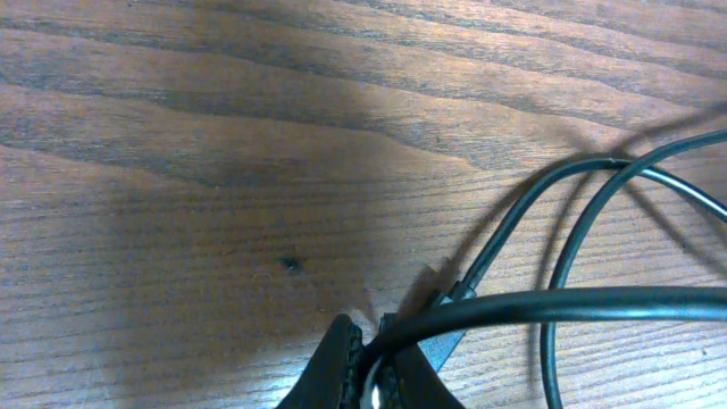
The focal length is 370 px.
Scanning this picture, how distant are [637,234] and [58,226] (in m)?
0.188

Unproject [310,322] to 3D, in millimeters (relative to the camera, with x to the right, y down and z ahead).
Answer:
(-16, 34, 107)

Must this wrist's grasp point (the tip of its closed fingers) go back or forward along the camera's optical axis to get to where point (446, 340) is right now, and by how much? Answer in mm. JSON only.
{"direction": "forward", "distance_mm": 18}

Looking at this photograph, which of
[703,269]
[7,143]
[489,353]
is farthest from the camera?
[703,269]

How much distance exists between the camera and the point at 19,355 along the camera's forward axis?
0.089 meters

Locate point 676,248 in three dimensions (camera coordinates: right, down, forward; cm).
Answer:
(12.4, 1.7, 14.6)

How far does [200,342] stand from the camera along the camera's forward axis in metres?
0.099

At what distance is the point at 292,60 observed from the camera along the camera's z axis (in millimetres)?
107

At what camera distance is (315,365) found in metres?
0.066

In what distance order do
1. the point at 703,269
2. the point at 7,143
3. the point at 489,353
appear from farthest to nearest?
the point at 703,269 → the point at 489,353 → the point at 7,143

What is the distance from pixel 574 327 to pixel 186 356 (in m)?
0.127

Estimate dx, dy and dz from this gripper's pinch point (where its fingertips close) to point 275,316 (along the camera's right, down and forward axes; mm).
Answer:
(-25, -2, 9)

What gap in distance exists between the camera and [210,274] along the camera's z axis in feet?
0.328

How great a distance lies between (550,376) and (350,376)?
0.277ft

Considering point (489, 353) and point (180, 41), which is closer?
point (180, 41)

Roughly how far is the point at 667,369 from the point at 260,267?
16.0cm

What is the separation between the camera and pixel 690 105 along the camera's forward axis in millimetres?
149

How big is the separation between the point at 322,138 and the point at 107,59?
0.059 metres

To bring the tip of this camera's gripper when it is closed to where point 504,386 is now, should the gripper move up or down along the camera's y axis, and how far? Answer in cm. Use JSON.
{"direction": "down", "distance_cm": 2.8}

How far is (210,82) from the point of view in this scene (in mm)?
101

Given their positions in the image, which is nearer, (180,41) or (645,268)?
(180,41)

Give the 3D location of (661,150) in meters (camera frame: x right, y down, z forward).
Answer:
(0.111, -0.021, 0.138)

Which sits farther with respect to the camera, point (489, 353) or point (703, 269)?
point (703, 269)

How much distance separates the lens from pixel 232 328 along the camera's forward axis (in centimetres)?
10.1

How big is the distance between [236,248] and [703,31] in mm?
200

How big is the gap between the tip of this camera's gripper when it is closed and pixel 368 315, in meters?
0.016

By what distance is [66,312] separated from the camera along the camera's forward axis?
3.59 inches
